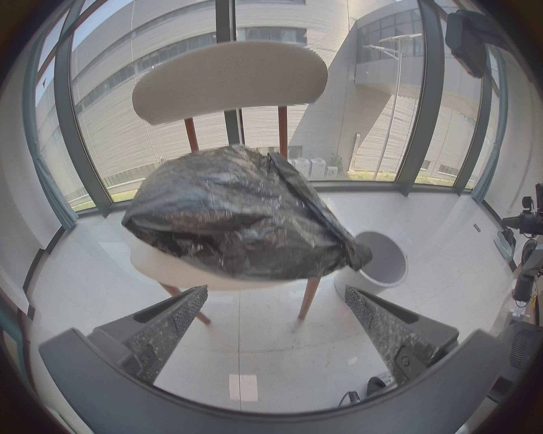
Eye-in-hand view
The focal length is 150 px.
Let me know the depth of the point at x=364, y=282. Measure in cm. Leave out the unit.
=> 37.6
